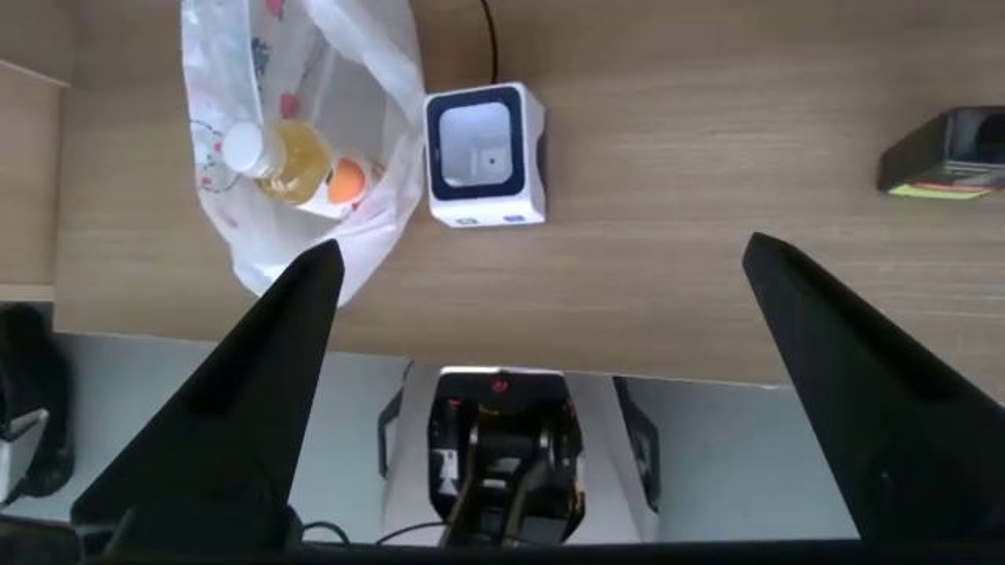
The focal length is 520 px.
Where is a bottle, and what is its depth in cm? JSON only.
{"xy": [311, 178], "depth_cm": 40.9}
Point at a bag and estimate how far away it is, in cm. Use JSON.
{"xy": [302, 60], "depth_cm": 55.3}
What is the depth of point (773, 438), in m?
1.122
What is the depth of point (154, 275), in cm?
61.6
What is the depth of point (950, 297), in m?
0.379
